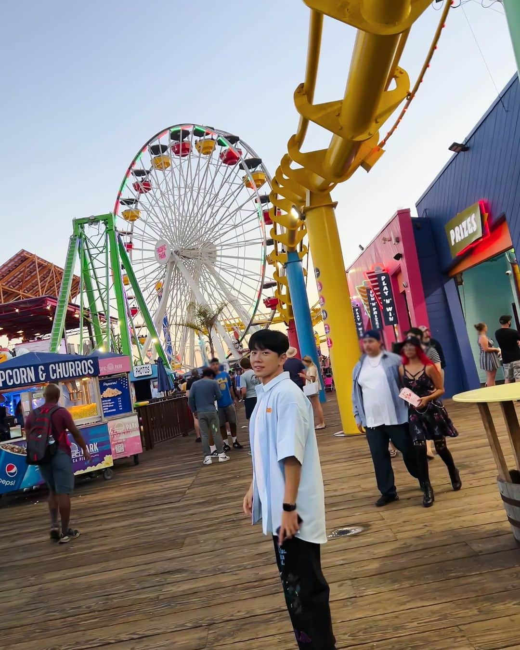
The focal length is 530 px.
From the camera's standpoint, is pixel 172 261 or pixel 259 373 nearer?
pixel 259 373

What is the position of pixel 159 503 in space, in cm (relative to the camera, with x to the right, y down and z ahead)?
(-116, 205, 603)

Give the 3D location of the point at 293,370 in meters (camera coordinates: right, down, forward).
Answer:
(0.54, 0.73, 8.47)

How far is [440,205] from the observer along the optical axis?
1102 cm

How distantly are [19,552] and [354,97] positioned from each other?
5444 mm

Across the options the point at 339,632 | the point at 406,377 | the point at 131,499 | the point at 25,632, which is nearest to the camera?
the point at 339,632

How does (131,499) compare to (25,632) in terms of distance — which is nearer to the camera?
(25,632)

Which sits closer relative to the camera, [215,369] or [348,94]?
[348,94]

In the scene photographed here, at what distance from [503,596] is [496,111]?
786cm

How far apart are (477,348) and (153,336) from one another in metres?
14.0

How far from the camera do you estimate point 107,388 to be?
990 cm

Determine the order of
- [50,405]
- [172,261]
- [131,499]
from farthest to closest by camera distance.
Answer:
[172,261] → [131,499] → [50,405]

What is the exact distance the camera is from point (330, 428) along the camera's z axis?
9.90 m

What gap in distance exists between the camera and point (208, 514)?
5.14 meters

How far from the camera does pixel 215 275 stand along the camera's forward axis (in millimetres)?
24703

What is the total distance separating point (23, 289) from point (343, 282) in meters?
29.1

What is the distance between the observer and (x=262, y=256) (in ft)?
75.3

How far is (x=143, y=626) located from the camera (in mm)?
2898

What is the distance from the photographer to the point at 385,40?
427cm

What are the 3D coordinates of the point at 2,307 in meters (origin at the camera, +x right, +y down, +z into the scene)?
(-13.23, -0.88, 26.98)

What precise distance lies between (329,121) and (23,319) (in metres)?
26.9

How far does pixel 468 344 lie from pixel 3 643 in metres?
10.1

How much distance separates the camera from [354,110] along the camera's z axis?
5.49 metres
